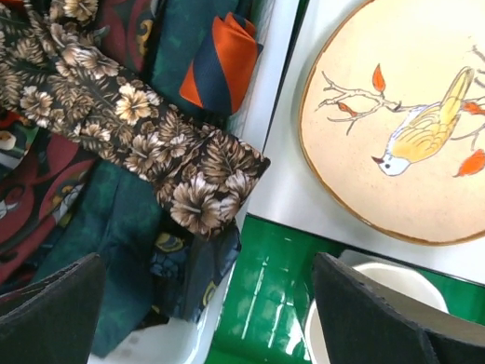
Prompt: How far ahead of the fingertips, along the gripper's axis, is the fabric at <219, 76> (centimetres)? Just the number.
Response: 11.1

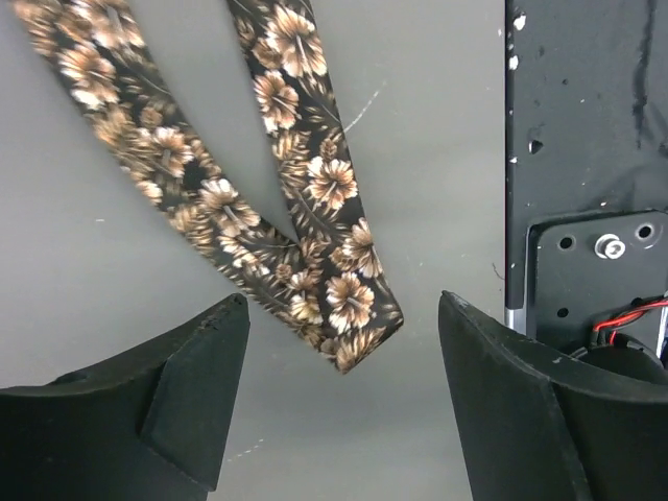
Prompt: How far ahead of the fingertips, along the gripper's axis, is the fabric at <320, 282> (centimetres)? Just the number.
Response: 3.3

